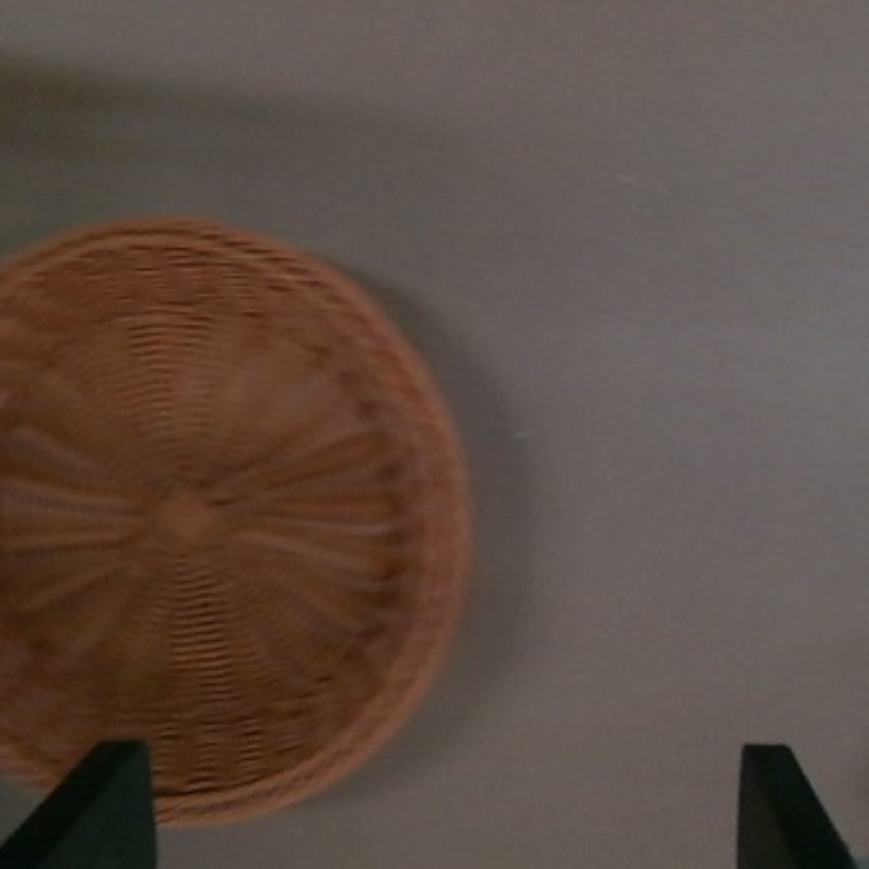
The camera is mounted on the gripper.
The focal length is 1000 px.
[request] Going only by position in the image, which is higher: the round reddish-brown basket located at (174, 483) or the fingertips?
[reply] the round reddish-brown basket located at (174, 483)
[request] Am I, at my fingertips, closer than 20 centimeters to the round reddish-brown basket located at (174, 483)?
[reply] nope
